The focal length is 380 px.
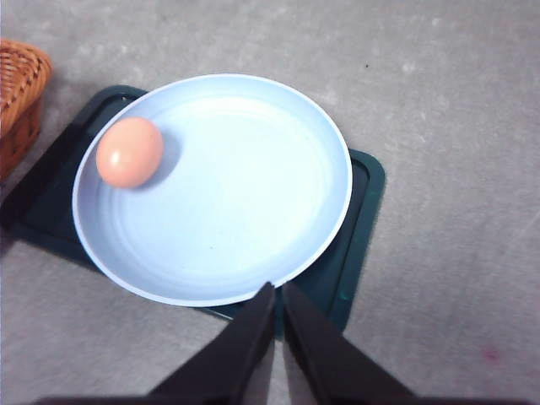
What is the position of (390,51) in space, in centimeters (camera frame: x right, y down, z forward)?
(11.6, -15.4, 39.3)

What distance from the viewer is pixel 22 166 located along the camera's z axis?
31.5 centimetres

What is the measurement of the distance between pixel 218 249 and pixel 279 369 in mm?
89

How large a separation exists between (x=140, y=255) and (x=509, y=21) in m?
0.448

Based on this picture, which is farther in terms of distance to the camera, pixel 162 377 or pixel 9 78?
pixel 9 78

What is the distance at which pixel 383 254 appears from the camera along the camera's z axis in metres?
0.277

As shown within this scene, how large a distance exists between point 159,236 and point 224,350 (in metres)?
0.209

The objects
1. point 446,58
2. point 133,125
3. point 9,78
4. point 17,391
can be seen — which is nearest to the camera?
point 17,391

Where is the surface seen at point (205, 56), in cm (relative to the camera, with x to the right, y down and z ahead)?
(-7.3, -14.8, 38.9)

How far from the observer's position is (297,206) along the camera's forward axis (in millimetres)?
285

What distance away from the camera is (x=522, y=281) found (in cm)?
26.6

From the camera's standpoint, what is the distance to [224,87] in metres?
0.325

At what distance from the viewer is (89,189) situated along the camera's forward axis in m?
0.277

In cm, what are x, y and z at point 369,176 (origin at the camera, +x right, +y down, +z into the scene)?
(7.3, -2.0, 30.2)

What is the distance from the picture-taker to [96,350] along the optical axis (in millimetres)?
240

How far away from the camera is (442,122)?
343 millimetres

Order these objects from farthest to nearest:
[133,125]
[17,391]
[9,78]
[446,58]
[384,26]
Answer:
[384,26] > [446,58] > [9,78] > [133,125] > [17,391]

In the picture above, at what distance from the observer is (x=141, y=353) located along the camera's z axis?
240mm

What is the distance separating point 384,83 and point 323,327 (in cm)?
32.6

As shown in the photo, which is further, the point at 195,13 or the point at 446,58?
the point at 195,13

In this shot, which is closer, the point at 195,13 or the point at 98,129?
the point at 98,129

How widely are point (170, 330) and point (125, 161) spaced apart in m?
0.119

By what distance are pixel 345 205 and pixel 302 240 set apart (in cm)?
3.8
